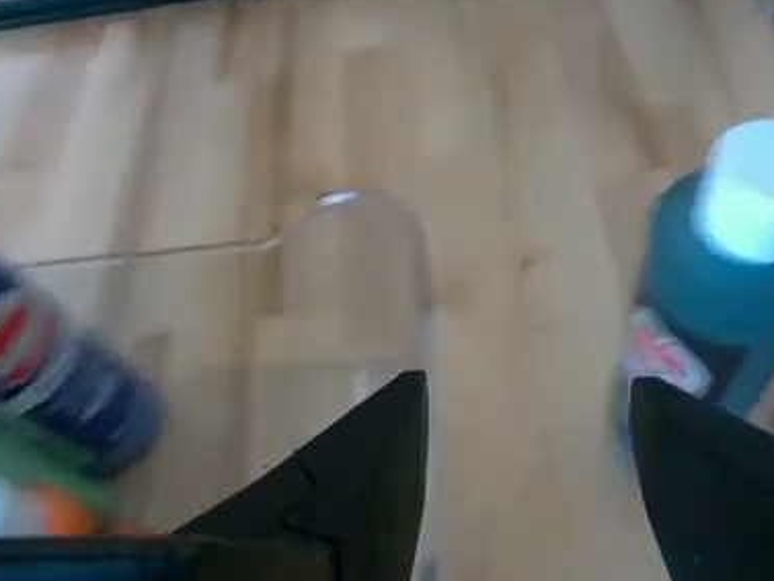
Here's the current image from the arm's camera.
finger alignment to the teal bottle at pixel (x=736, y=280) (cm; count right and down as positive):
(5.4, -0.2)
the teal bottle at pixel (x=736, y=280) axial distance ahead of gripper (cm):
5.4
